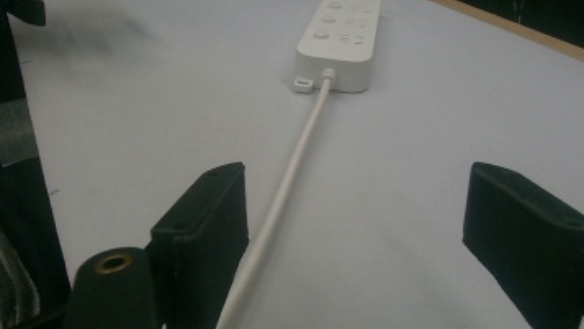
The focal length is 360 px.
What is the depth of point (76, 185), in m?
0.218
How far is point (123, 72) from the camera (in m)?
0.323
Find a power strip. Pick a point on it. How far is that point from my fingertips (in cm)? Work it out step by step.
Where the fingertips would meet: at (344, 190), depth ≈ 11.2 cm
Power strip: at (337, 41), depth ≈ 32.2 cm
Forward = object depth − fingertip depth = 32.2 − 11.2 = 21.0 cm
Right of the fingertips ≈ 1.1 cm
Down from the fingertips ≈ -12.0 cm
Distance = √(forward² + right² + down²) = √(21.0² + 1.1² + (-12.0)²) = 24.2 cm
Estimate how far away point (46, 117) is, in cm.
26.7
